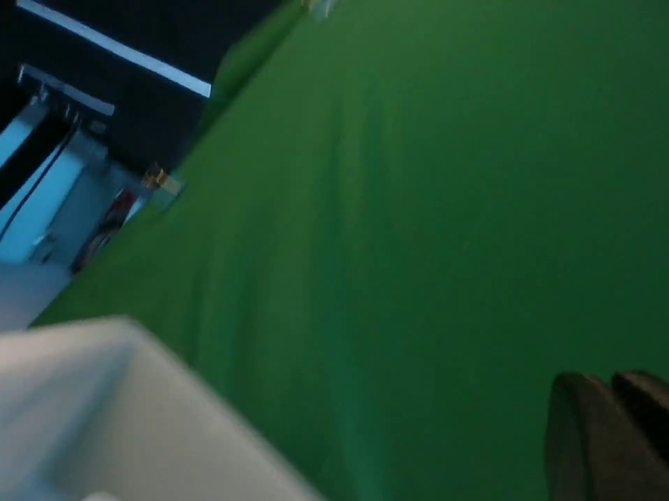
The photo places point (650, 449) at a depth of 8.8 cm.
Point (569, 435) has a depth from the camera of 10.2 cm.
Looking through the camera, point (565, 447) is about 10.5 cm away.
Going straight from point (650, 449) to point (648, 469) covers 0.5 cm.
